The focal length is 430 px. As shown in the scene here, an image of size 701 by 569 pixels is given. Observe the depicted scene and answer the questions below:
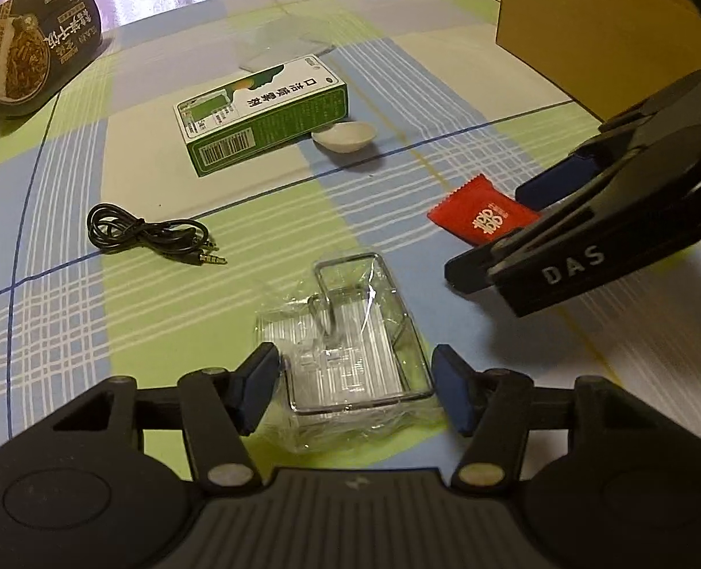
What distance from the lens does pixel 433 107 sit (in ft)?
1.021

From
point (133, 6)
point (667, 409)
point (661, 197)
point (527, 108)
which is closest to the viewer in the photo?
point (661, 197)

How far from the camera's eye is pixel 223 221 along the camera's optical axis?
245 millimetres

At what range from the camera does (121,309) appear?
20.9 cm

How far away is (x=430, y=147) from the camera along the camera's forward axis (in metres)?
0.282

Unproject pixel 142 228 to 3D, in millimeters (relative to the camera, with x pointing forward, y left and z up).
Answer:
(228, 121, 31)

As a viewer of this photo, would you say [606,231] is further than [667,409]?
No

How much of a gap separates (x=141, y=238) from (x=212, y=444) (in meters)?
0.195

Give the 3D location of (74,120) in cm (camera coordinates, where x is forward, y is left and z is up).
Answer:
(32.4, 26.4, 14.9)

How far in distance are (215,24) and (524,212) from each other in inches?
17.37

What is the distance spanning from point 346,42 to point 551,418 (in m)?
0.409

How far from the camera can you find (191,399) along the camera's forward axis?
0.088 m

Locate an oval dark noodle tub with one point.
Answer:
[29, 46]

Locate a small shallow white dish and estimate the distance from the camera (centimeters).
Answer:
[344,138], 26.3 centimeters

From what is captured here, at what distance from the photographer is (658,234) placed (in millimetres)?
93

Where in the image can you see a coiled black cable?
(146, 236)

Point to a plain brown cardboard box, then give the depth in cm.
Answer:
(588, 26), 26.5 cm

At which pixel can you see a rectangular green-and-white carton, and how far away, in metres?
[265, 112], 0.255 metres

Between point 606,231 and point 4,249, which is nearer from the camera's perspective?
point 606,231

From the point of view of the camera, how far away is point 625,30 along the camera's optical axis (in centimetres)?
23.2

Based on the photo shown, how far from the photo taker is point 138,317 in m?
0.207

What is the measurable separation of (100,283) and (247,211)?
0.100m
